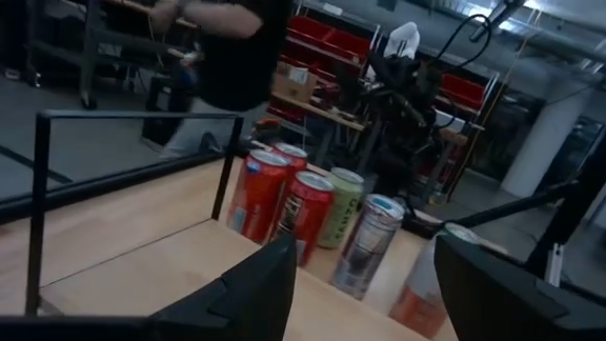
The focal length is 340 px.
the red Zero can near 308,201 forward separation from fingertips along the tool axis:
308 mm.
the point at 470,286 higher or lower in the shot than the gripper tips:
Lower.
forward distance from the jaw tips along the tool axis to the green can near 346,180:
401 mm.
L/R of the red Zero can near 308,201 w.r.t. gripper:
Left.
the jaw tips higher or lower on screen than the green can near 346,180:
Lower.
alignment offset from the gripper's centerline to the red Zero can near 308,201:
Left: 48 mm, then down: 103 mm.
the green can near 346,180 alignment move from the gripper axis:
Right: 2 mm, then down: 105 mm.
